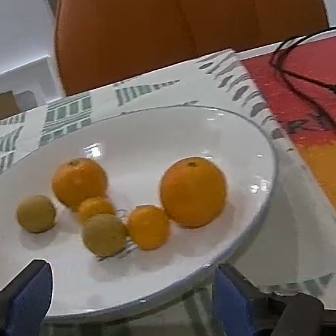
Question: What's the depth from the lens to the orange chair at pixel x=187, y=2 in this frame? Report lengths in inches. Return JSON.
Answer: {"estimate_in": 30.9}

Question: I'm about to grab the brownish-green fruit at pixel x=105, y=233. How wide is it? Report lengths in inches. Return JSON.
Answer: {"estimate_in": 1.0}

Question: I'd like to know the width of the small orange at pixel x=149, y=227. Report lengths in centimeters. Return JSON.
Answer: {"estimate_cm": 2.4}

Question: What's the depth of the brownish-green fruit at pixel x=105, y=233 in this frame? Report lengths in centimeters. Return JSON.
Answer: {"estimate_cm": 25.9}

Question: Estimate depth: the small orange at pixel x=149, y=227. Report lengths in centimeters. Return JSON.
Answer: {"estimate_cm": 25.6}

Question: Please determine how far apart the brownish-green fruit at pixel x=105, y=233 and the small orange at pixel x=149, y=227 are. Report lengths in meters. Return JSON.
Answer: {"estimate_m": 0.025}

